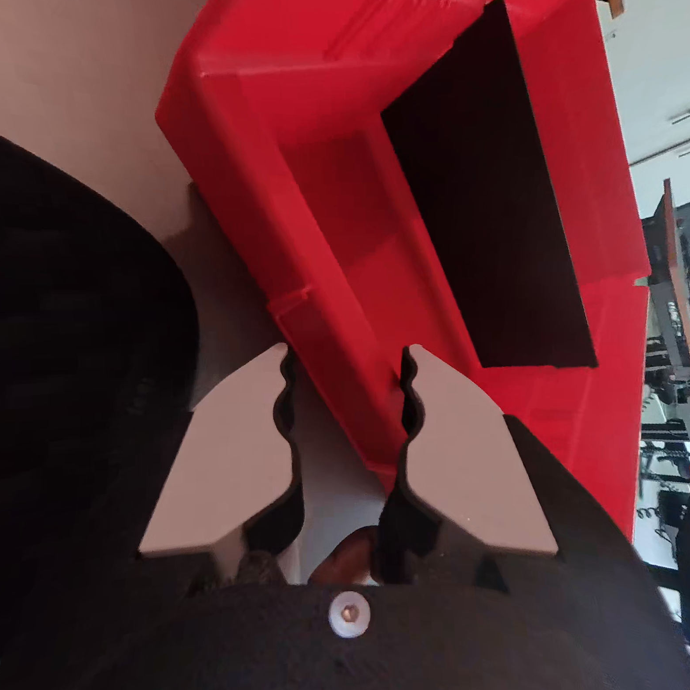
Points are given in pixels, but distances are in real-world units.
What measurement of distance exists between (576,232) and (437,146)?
17.3cm

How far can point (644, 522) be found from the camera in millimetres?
3272

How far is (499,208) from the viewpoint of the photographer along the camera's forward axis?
0.197 m

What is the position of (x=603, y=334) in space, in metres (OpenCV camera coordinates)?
(0.174, -0.005, 0.237)

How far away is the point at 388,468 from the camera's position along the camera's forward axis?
14.0cm

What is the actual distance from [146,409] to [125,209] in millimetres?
71

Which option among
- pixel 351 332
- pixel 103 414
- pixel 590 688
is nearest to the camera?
pixel 590 688

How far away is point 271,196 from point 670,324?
2.724 metres

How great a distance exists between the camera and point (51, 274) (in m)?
0.093

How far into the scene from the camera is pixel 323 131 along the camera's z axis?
0.174 m

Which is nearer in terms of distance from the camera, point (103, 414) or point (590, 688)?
point (590, 688)

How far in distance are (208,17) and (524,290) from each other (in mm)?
189

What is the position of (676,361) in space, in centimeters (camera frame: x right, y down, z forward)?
(208.5, 11.8, 219.7)

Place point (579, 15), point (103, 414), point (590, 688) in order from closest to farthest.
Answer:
point (590, 688)
point (103, 414)
point (579, 15)

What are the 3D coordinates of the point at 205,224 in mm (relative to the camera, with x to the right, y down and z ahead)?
(-55, -46, 144)

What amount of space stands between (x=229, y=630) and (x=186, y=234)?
130mm

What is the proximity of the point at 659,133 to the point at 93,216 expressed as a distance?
212.01 inches

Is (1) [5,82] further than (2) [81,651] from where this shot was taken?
Yes

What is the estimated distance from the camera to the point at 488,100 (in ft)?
0.581

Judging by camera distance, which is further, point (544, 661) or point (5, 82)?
point (5, 82)

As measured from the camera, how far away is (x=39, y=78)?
0.116 metres

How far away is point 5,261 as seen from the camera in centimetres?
8.7

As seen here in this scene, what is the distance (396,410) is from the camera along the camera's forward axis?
128 mm
